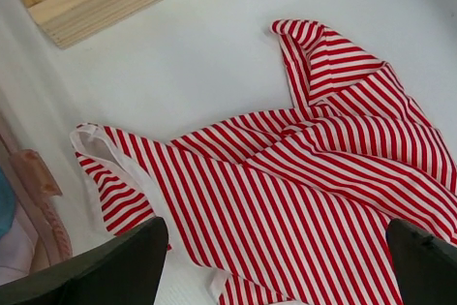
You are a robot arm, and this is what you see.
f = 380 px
1. the depth at the red-and-white striped garment at 282,199?
From the lens, the red-and-white striped garment at 282,199 is about 35.0 centimetres away.
